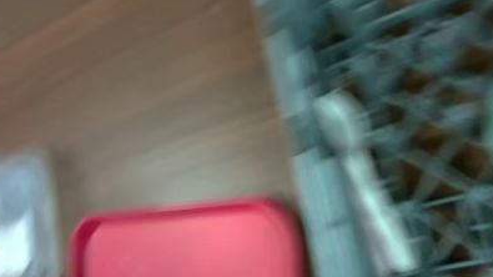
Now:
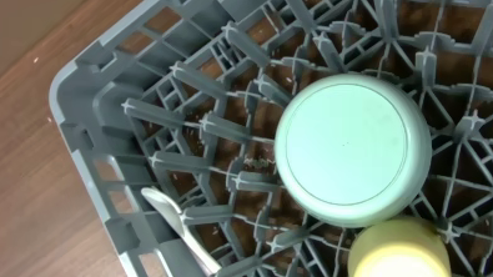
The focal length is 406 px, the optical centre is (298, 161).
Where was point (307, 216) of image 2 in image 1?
[492, 175]
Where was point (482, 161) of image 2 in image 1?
out of view
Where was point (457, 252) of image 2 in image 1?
out of view
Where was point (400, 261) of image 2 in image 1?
out of view
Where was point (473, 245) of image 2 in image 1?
out of view
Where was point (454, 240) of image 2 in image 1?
out of view
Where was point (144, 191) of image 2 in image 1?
[325, 98]
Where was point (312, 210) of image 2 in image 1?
out of view
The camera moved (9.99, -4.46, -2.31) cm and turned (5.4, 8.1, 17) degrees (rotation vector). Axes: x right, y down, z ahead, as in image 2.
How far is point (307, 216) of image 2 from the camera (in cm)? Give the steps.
Match in image 1: (492, 175)
Lens distortion: small
With the camera's turn undone = (492, 175) rotated by (-5.4, -8.1, -17) degrees = (428, 165)
Parallax in x = 428 - 307 = 121 px
Pixels from centre = 428 - 298 = 130 px
Depth = (focal length * move right - pixels from centre * move ahead) / parallax = (406 * 9.99 - 130 * (-2.31)) / 121 = (4055.94 - (-300.3)) / 121 = 4356.24 / 121 = 36.0 cm
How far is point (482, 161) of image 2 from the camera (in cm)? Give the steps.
Match in image 1: out of view, so can't triangulate
Depth: about 32.6 cm
